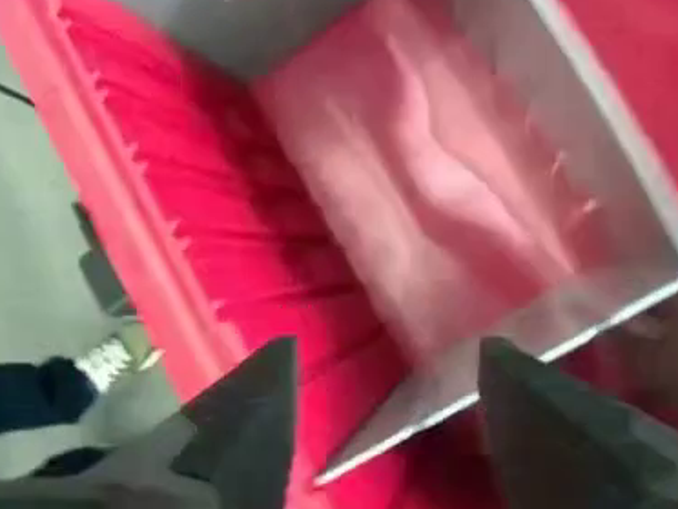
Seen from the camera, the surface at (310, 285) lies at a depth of 0.268 m.
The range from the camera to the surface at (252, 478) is 0.074 m.
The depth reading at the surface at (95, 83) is 0.198 m.
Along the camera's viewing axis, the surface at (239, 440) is 0.068 m out.
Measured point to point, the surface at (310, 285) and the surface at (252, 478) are 0.194 m apart.
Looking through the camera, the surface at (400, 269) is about 0.328 m away.
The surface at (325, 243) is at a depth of 0.318 m.
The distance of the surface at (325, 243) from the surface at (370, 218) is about 0.033 m.
